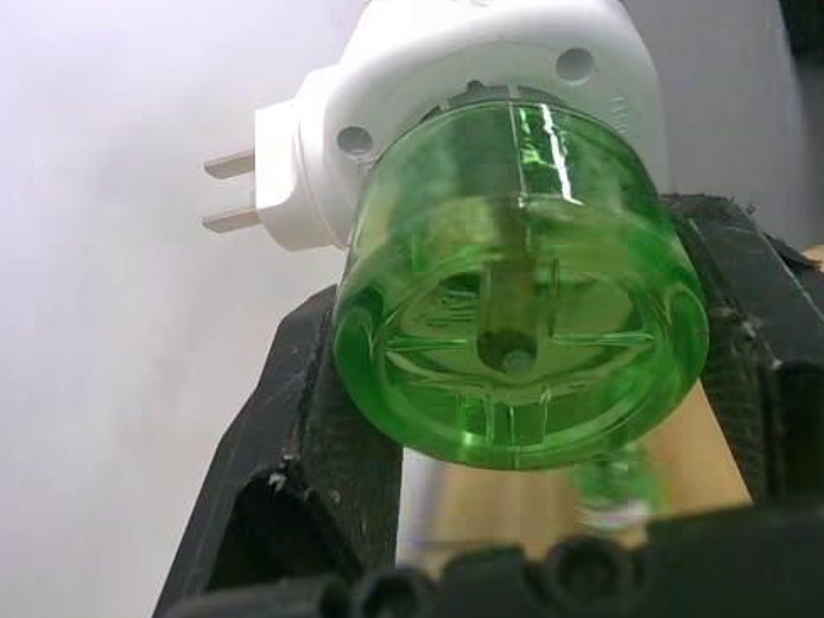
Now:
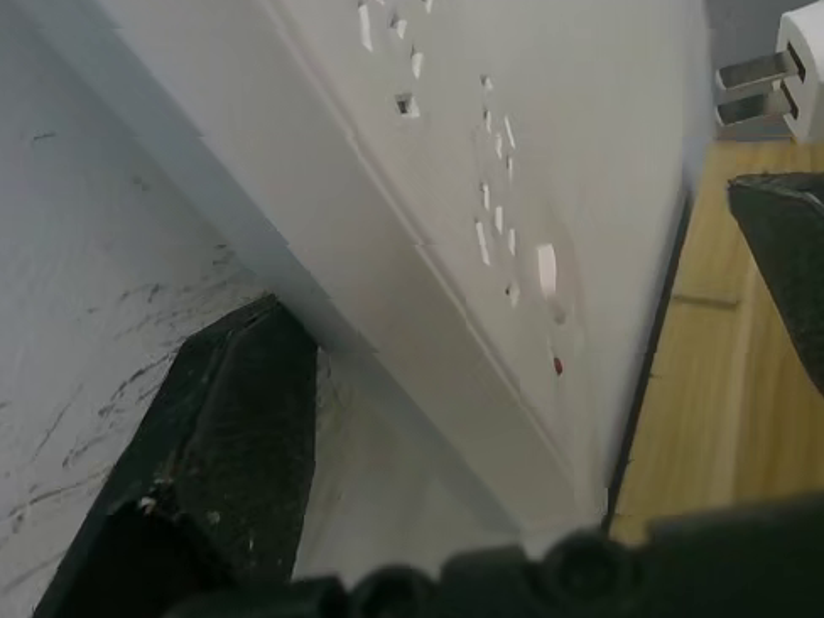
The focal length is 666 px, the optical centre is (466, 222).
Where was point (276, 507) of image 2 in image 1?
on the gripper
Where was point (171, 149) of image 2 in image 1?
out of view
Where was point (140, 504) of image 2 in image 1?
on the gripper
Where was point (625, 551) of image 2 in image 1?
on the gripper
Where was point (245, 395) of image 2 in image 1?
on the gripper
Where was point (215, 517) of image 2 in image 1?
on the gripper
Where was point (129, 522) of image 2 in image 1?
on the gripper
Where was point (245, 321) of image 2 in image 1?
on the gripper
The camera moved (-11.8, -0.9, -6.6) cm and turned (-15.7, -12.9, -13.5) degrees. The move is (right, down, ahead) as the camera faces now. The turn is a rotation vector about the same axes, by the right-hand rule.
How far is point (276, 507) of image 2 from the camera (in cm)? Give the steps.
Same point in image 1: it moves with the camera, so can't triangulate
Depth by eye: about 7.5 cm
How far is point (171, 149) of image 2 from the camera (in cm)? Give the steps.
Same point in image 1: out of view, so can't triangulate
Depth by eye: about 7.0 cm
